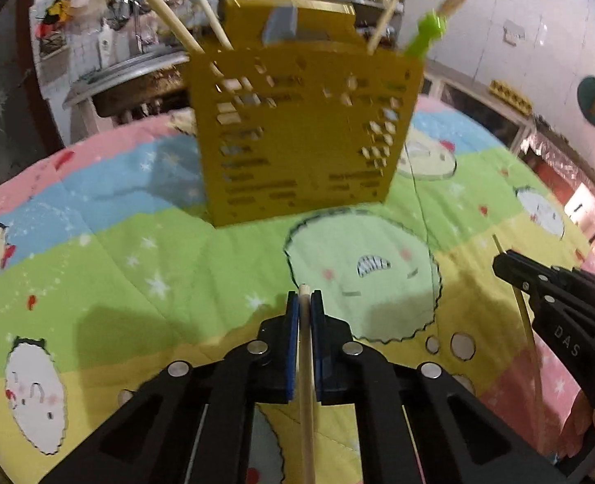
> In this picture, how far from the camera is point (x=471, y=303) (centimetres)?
15.8 centimetres
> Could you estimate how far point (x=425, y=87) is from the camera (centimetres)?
103.7 centimetres
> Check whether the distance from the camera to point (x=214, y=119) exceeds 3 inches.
yes
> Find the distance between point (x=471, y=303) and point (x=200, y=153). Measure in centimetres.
21.9 centimetres
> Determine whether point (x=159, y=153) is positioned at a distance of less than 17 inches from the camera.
yes
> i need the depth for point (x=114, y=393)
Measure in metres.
0.103 metres
